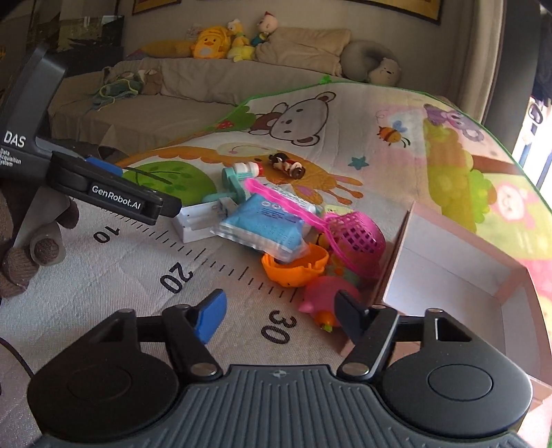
1. Which object lies further away from the lens, the point at column 116, row 198 or the point at column 355, row 146?
The point at column 355, row 146
2. Give me the range from the camera to the blue tissue pack. If something is missing from the image, reply "not visible".
Approx. 9.2 inches
3. How far away does the point at column 353, row 358 sit from the point where this was shot?
Approx. 2.4 inches
